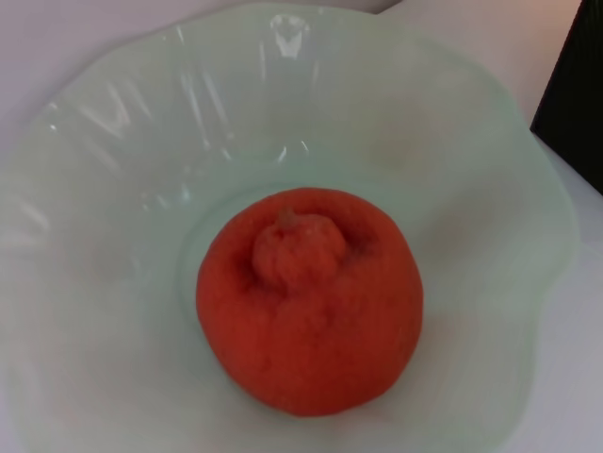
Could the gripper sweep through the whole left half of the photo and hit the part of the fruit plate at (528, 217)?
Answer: no
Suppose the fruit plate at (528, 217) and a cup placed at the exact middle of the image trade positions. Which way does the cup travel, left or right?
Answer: right
